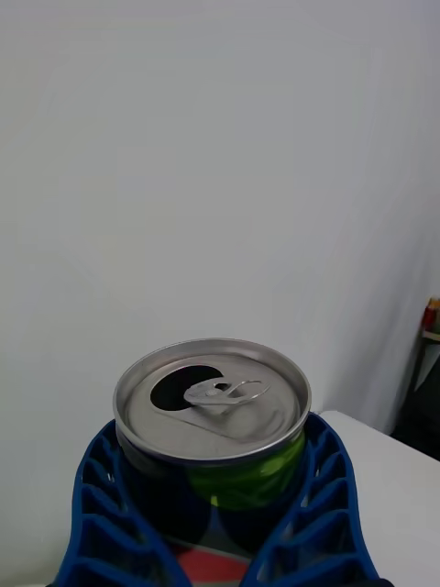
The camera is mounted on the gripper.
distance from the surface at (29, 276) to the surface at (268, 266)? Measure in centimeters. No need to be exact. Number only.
32

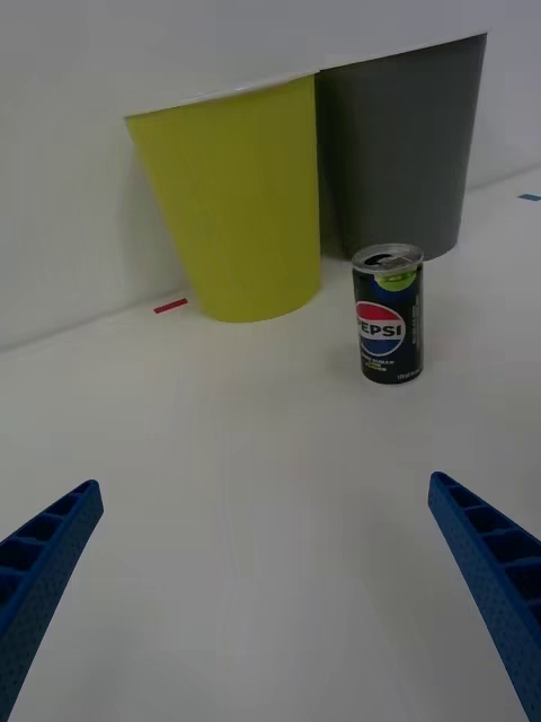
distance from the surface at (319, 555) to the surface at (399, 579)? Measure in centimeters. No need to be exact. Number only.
5

